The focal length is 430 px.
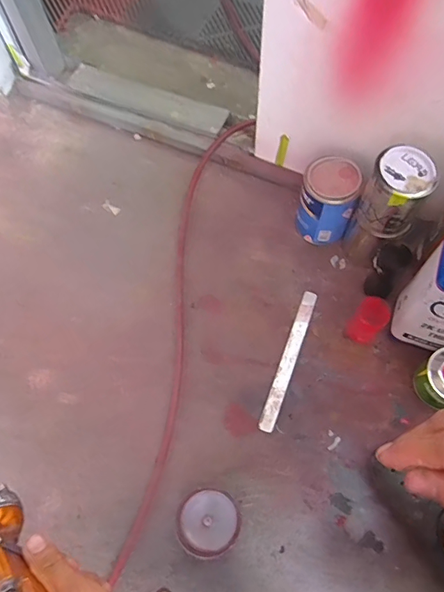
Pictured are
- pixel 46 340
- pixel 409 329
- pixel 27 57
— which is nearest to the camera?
pixel 409 329

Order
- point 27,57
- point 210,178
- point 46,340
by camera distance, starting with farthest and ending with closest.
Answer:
point 27,57 → point 210,178 → point 46,340

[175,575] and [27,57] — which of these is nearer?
[175,575]

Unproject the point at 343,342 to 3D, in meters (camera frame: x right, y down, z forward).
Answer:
(0.230, 0.091, 0.798)

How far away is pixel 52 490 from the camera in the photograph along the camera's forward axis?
0.698 metres

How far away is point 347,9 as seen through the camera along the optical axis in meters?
0.656

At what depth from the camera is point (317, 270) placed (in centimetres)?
87.2

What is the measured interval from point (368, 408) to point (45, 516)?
23.01 inches

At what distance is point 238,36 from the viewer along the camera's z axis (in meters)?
1.153

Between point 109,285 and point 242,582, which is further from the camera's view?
point 109,285

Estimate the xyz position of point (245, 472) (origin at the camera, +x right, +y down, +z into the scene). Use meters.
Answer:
(0.040, 0.304, 0.698)

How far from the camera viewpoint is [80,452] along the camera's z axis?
727 millimetres

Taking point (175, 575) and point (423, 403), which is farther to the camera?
point (423, 403)

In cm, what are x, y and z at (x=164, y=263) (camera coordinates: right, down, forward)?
(-11.4, -6.1, 87.9)

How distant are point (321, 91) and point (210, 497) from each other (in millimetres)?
708

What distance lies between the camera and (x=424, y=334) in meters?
0.725

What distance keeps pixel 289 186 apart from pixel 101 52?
62.6cm

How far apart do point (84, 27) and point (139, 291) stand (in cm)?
79.8

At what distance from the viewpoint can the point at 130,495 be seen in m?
0.687

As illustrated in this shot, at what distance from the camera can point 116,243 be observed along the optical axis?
909 mm

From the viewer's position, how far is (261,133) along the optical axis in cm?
91.6

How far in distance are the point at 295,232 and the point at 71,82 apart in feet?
2.056

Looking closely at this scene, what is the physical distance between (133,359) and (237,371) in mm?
194
